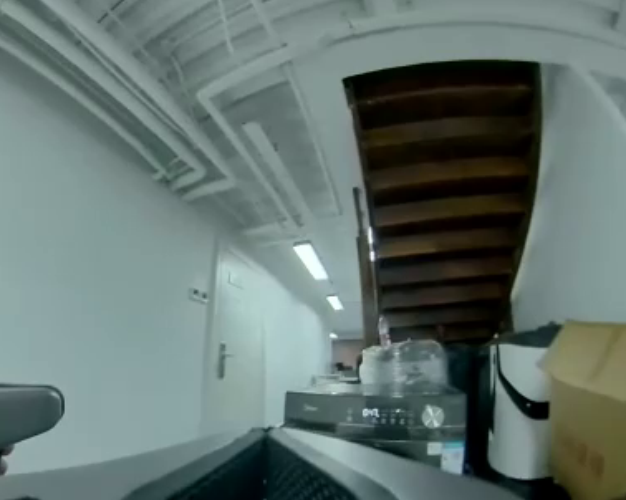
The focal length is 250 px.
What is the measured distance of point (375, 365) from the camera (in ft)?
4.958

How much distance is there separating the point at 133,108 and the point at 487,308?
10.524ft

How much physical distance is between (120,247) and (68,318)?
52.5 centimetres

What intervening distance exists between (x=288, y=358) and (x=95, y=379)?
9.293 feet

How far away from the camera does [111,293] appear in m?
1.092

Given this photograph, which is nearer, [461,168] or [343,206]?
[461,168]

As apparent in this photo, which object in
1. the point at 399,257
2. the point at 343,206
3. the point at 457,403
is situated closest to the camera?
the point at 457,403

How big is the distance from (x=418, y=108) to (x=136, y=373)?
234.9cm

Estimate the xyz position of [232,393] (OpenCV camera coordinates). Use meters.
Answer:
(-0.708, 1.298, 1.952)

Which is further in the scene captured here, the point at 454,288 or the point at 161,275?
the point at 454,288

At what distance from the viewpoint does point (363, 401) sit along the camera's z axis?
681 millimetres

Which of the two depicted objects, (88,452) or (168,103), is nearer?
(88,452)

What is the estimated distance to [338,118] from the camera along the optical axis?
1567 millimetres

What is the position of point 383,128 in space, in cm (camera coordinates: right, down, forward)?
(46.8, -79.6, 164.8)

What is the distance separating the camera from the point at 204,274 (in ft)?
6.414

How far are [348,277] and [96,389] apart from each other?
3891mm

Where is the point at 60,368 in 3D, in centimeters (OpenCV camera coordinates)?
(-114.2, 48.5, 69.6)

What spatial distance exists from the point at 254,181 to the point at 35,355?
6.733 ft

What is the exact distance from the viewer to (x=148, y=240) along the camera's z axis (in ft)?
4.735

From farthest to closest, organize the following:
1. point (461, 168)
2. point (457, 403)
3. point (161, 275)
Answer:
point (461, 168)
point (161, 275)
point (457, 403)

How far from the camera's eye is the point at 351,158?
1.890 meters

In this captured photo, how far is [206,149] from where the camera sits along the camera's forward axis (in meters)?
1.495

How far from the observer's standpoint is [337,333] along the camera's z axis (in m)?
5.138
